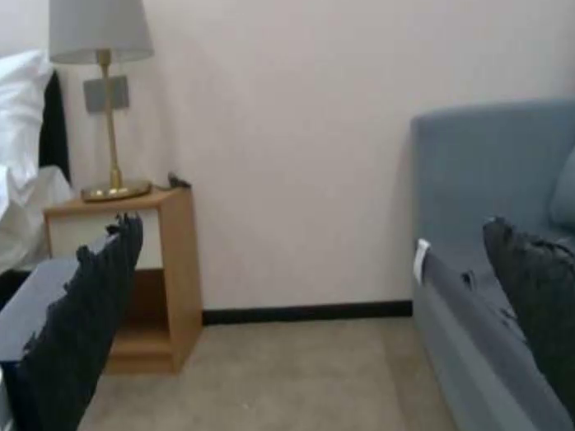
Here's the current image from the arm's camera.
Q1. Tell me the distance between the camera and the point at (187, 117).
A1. 153cm.

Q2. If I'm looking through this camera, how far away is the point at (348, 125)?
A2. 148cm.

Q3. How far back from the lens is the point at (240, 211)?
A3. 155cm.

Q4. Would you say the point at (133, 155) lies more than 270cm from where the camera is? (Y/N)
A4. N.

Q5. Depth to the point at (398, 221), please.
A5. 151cm.

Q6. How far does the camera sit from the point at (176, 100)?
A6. 153cm.

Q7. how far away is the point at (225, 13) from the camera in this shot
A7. 147cm.

